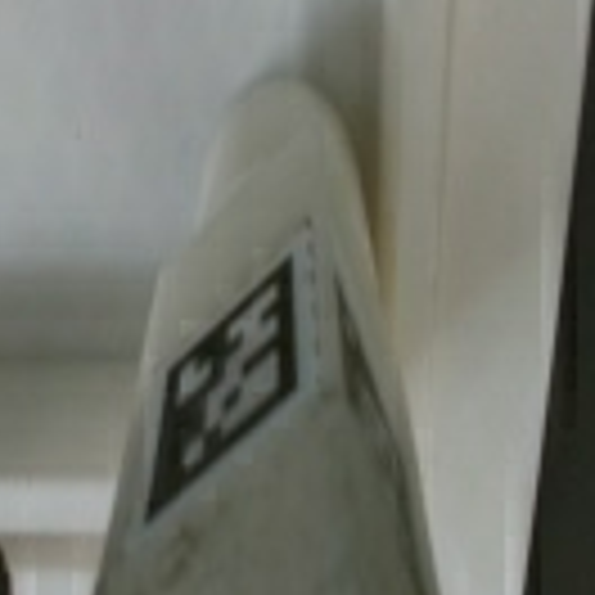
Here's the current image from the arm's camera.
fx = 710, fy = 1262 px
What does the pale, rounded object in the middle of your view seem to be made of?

It seems to be made of plastic.

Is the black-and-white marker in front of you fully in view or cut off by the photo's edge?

Fully in view

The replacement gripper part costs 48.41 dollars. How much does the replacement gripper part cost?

48.41 dollars

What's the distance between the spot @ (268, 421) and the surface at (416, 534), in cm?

2.2 cm.

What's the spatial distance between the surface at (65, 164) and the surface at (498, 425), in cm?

8.7 cm.

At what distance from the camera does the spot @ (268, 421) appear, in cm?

8.0 cm.

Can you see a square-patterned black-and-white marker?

Yes, there is one on the pale object in front of you.

